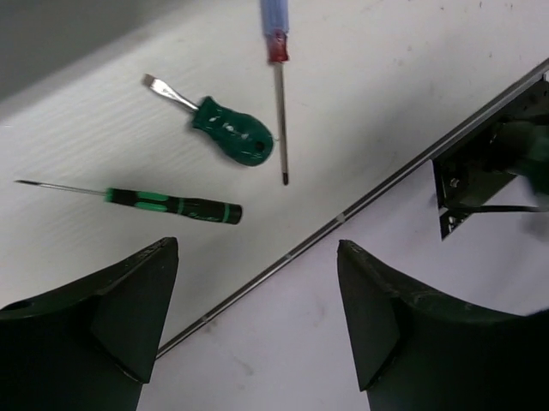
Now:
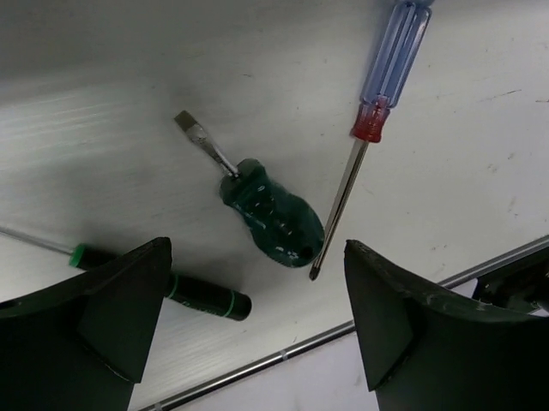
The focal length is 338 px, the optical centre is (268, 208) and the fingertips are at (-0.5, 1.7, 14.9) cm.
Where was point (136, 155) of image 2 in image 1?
[126, 114]
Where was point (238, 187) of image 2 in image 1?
[200, 117]
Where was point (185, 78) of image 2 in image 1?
[140, 53]
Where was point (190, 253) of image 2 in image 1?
[186, 179]
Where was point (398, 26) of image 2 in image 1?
out of view
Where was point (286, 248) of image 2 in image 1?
[248, 151]
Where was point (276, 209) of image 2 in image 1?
[231, 124]
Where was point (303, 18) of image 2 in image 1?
out of view
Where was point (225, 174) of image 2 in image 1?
[189, 112]
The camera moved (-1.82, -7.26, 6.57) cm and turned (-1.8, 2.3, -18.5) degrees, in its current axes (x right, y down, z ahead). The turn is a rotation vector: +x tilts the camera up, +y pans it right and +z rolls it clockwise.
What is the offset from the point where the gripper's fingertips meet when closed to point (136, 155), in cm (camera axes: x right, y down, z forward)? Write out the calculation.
Match in image 1: (126, 114)
Lens distortion: small
Without the rotation = (126, 114) rotated by (1.8, -2.3, 18.5) degrees = (148, 57)
Parallax in y = 57 - 155 = -98 px
Pixels from centre = 57 - 208 = -151 px
Depth = (focal length · move down - pixels from centre · move ahead) / parallax = (338 · (-7.26) - (-151) · 6.57) / (-98) = (-2453.88 - (-992.07)) / (-98) = -1461.81 / (-98) = 14.9 cm
Right of the camera = (x - centre x) · depth / focal length = (136 - 268) · 14.9 / 338 = -5.8 cm
Down from the camera = (y - centre y) · depth / focal length = (155 - 208) · 14.9 / 338 = -2.3 cm
From the fingertips = (right, down, depth) - fingertips = (-5.8, -2.3, 14.9) - (-0.5, 1.7, 14.9) = (-5.3, -4.0, 0.0) cm
Would the fingertips close on that exact spot? no
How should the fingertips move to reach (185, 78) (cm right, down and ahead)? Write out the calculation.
Match in image 1: (140, 53)
Lens distortion: small
Without the rotation = (140, 53) rotated by (1.8, -2.3, 18.5) degrees = (182, 2)
Parallax in y = 2 - 78 = -76 px
Pixels from centre = 2 - 208 = -206 px
Depth = (focal length · move down - pixels from centre · move ahead) / parallax = (338 · (-7.26) - (-206) · 6.57) / (-76) = (-2453.88 - (-1353.42)) / (-76) = -1100.46 / (-76) = 14.5 cm
Right of the camera = (x - centre x) · depth / focal length = (185 - 268) · 14.5 / 338 = -3.6 cm
Down from the camera = (y - centre y) · depth / focal length = (78 - 208) · 14.5 / 338 = -5.6 cm
From the fingertips = (right, down, depth) - fingertips = (-3.6, -5.6, 14.5) - (-0.5, 1.7, 14.9) = (-3.1, -7.3, -0.4) cm
Would the fingertips close on that exact spot? no
